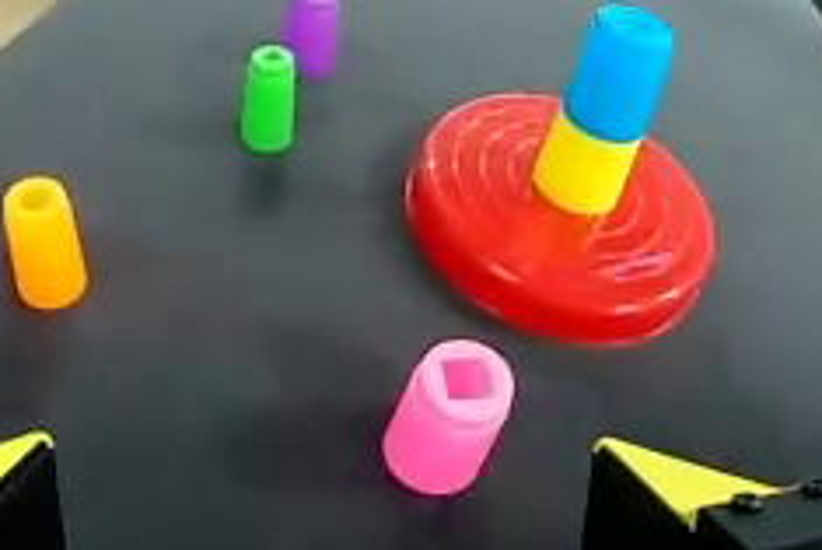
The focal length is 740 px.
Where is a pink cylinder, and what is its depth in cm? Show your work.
Position in the image: (449, 418)
Edge pixels: (399, 396), (495, 440)
Size in the image = √((495 - 399)² + (440 - 396)²) = 106 px
Real size ≈ 3.7 cm
Depth = focal length × real size / size in the image = 740 × 3.7 / 106 = 25.8 cm
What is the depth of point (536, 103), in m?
0.438
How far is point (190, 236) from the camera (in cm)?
35.6
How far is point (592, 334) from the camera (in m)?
0.331
